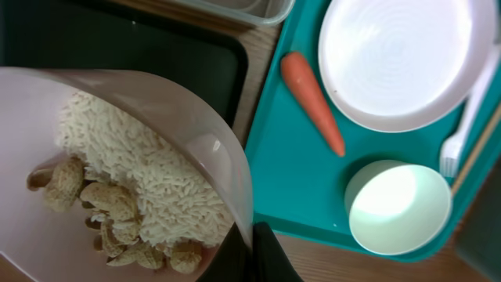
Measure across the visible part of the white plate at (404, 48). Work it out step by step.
Physical span ~ 17.7 cm
Opposite edges: (320, 66), (482, 66)
Span in pixels = 482 - 320 = 162 px
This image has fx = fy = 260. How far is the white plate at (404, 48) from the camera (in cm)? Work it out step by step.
Distance = focal length * physical span / span in pixels = 260 * 17.7 / 162 = 28.4 cm
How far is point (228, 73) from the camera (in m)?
0.284
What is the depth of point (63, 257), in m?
0.123
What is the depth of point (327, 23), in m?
0.261
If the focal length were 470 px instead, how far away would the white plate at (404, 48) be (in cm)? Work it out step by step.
Distance = focal length * physical span / span in pixels = 470 * 17.7 / 162 = 51.4 cm
